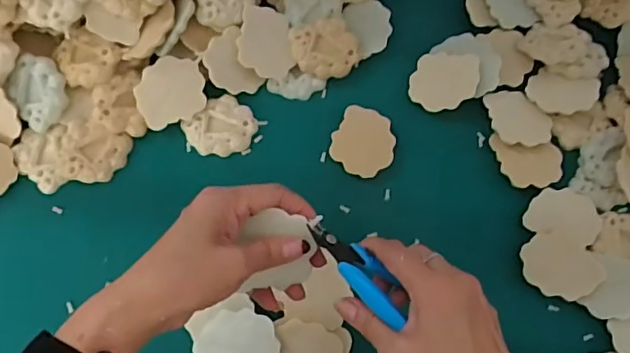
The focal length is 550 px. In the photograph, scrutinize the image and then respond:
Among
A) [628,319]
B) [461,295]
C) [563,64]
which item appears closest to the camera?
[461,295]

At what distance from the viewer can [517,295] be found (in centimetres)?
48.1

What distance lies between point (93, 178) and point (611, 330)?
0.47 m

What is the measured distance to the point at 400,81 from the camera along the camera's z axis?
528mm

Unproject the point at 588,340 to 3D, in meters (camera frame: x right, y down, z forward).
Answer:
(0.233, 0.140, 0.465)

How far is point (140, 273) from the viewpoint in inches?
11.88

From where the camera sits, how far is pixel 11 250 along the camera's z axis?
19.13 inches

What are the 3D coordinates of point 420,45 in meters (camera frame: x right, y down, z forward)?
(0.103, -0.128, 0.540)

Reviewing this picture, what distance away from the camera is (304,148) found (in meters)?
0.51

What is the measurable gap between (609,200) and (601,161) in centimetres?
3.6

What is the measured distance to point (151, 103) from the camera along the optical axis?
0.50m

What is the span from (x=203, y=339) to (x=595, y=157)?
38.0 cm

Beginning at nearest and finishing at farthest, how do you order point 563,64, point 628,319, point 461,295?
point 461,295, point 628,319, point 563,64

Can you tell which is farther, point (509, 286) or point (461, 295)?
point (509, 286)

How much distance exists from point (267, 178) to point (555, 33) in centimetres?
30.3

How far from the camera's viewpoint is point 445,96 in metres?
0.51

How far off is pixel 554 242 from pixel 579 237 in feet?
0.07

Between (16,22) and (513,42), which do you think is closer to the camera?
(16,22)

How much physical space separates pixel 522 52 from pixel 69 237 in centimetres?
45.2

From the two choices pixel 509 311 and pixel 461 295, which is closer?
pixel 461 295

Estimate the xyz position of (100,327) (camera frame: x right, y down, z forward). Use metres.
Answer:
(-0.110, 0.077, 0.283)

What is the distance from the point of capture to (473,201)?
501mm

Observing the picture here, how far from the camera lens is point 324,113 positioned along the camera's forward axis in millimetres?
522
